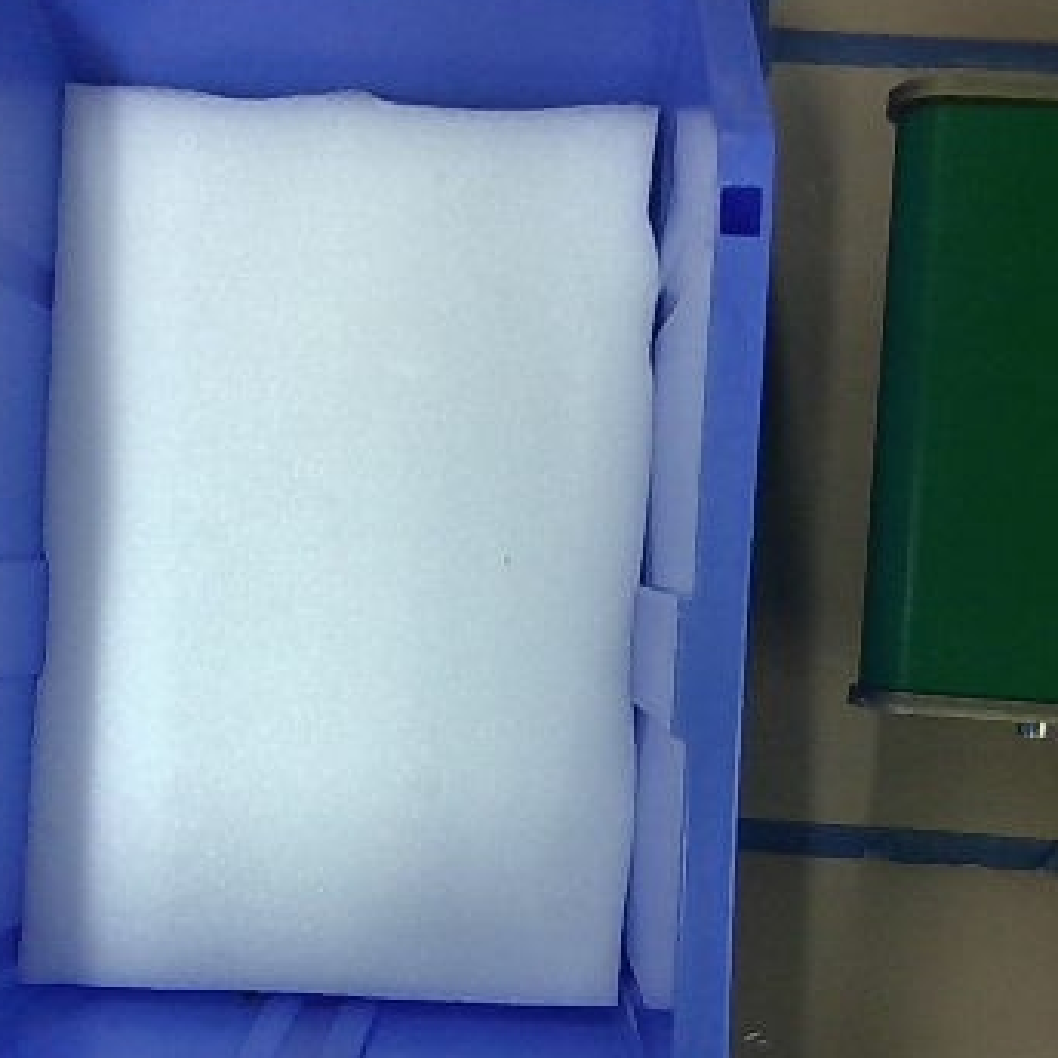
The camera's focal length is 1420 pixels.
<question>Would moving the white foam seen at (355, 373) left or right bring it to the horizontal centre of the image? Answer in JSON.</question>
<answer>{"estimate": "right"}</answer>
<question>Is the white foam seen at (355, 373) narrow enough to grasp if the fingers open to 0.2 meters? Answer in JSON.</question>
<answer>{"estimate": true}</answer>
